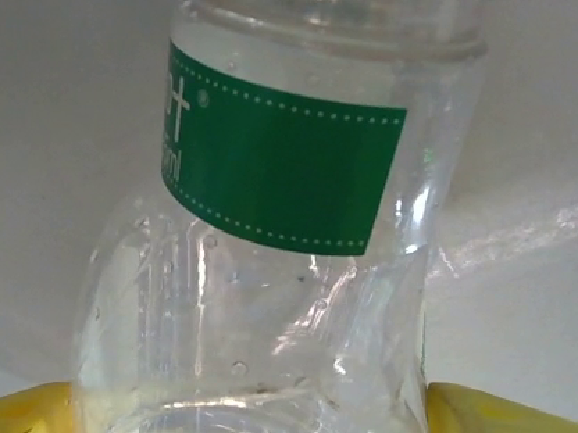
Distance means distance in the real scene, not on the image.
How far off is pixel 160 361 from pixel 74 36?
0.207 ft

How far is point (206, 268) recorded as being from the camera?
94 millimetres

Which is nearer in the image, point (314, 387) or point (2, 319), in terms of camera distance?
point (314, 387)

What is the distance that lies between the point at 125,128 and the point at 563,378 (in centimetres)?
11.2

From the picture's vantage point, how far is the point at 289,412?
9.7 centimetres

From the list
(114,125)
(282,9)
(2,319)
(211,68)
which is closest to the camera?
(211,68)

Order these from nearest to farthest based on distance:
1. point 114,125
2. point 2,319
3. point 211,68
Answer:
point 211,68 → point 114,125 → point 2,319

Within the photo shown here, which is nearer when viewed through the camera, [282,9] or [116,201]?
[282,9]

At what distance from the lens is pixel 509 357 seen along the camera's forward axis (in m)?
0.128

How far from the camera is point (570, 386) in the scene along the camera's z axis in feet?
0.427

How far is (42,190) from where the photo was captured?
118mm

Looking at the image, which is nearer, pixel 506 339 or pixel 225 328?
pixel 225 328

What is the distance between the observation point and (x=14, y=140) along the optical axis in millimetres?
113

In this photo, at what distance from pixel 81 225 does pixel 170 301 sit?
0.039 meters

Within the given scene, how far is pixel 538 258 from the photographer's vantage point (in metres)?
0.114

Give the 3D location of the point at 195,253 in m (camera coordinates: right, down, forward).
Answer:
(-0.016, 0.006, 0.093)

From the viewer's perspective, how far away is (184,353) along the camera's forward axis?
0.097 m

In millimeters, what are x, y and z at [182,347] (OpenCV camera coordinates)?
(-19, 24, 97)

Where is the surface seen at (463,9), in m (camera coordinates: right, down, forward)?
(0.028, -0.034, 0.090)

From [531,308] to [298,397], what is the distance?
57 mm

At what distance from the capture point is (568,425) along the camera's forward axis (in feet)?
0.257

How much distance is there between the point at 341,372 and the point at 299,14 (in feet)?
0.207

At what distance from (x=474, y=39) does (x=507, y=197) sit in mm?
32
